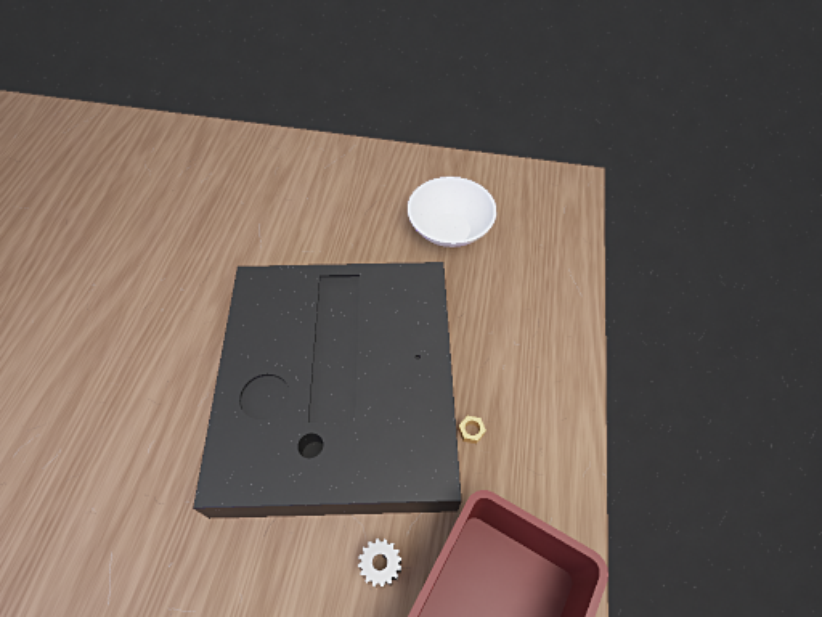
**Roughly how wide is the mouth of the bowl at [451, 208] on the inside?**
around 8.5 cm

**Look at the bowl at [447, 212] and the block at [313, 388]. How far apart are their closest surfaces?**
around 2.6 cm

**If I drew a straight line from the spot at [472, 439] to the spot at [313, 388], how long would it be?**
around 13.6 cm

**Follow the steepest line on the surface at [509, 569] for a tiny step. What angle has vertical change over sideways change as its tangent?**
around 0 deg

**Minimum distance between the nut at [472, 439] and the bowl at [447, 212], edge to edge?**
around 16.8 cm

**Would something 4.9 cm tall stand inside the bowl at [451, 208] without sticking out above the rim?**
no

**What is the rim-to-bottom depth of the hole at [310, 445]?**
around 2.1 cm

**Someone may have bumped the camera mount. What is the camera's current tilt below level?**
around 58 deg

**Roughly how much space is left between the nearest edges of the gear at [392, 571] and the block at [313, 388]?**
around 2.1 cm

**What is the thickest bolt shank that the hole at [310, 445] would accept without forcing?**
around 2.0 cm

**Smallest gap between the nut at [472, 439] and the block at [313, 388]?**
around 0.5 cm

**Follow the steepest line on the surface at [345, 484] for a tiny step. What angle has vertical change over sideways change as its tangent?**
around 0 deg

